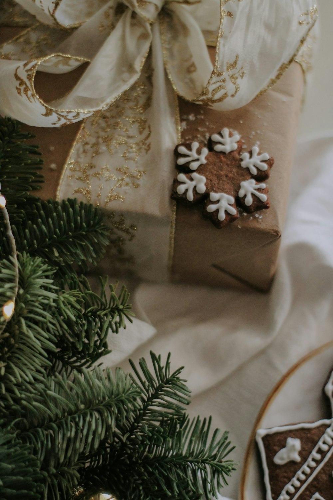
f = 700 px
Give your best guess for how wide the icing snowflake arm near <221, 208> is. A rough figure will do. 21 mm
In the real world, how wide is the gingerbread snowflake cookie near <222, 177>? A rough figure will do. 68 mm
